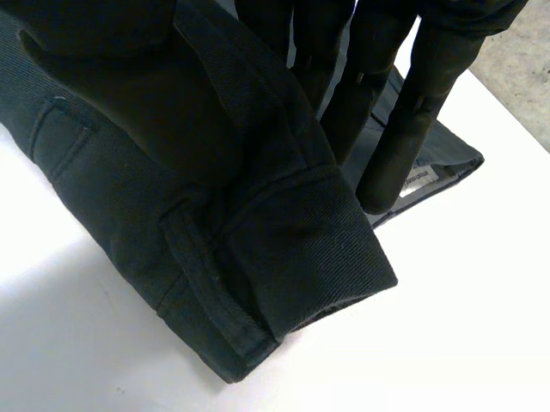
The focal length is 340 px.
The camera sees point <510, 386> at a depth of 21.4 centimetres.
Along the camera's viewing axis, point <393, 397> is 17.4 centimetres out.
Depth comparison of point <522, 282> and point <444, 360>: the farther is point <522, 282>.
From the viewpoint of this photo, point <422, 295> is 22.1 centimetres away.
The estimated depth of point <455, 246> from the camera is 26.8 centimetres.
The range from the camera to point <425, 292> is 22.4 centimetres.
